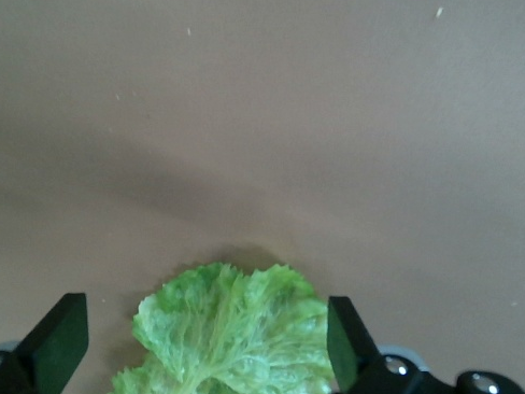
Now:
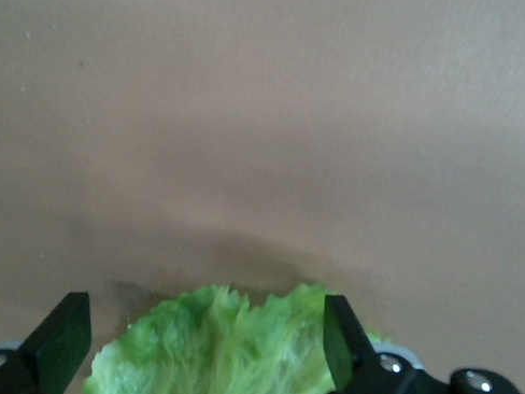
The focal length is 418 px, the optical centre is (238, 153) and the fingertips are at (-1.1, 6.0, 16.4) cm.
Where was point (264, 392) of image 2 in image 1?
[248, 333]
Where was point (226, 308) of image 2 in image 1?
[227, 277]
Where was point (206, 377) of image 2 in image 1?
[211, 322]
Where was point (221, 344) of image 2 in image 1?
[223, 301]
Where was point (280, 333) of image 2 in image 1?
[261, 296]
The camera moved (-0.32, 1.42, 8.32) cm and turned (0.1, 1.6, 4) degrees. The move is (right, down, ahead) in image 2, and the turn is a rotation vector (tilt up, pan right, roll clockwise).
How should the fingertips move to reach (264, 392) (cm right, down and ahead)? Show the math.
Same point in image 1: (248, 333)
Lens distortion: small
Corrected for the turn = (248, 333) rotated by (-0.1, -1.6, -4) degrees = (249, 333)
Shift in y = 333 - 392 = -59 px
Pixels from centre = 333 - 153 = 180 px
Depth = (focal length * move down - pixels from centre * move ahead) / shift = (418 * 1.42 - 180 * 8.32) / (-59) = (593.56 - 1497.6) / (-59) = -904.04 / (-59) = 15.3 cm
Right of the camera = (x - centre x) * depth / focal length = (264 - 238) * 15.3 / 418 = 1.0 cm
Down from the camera = (y - centre y) * depth / focal length = (392 - 153) * 15.3 / 418 = 8.7 cm
Offset = (right, down, depth) - fingertips = (1.0, 8.7, 15.3) - (-1.1, 6.0, 16.4) = (2.1, 2.7, -1.1) cm
Would closing now pinch that exact spot? no
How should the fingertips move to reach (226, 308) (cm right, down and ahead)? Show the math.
Same point in image 1: (227, 277)
Lens distortion: small
Corrected for the turn = (227, 277) rotated by (-0.1, -1.6, -4) degrees = (224, 279)
Shift in y = 279 - 308 = -29 px
Pixels from centre = 279 - 153 = 126 px
Depth = (focal length * move down - pixels from centre * move ahead) / shift = (418 * 1.42 - 126 * 8.32) / (-29) = (593.56 - 1048.32) / (-29) = -454.76 / (-29) = 15.7 cm
Right of the camera = (x - centre x) * depth / focal length = (226 - 238) * 15.7 / 418 = -0.5 cm
Down from the camera = (y - centre y) * depth / focal length = (308 - 153) * 15.7 / 418 = 5.8 cm
Offset = (right, down, depth) - fingertips = (-0.5, 5.8, 15.7) - (-1.1, 6.0, 16.4) = (0.6, -0.2, -0.7) cm
Would closing now pinch that exact spot? yes
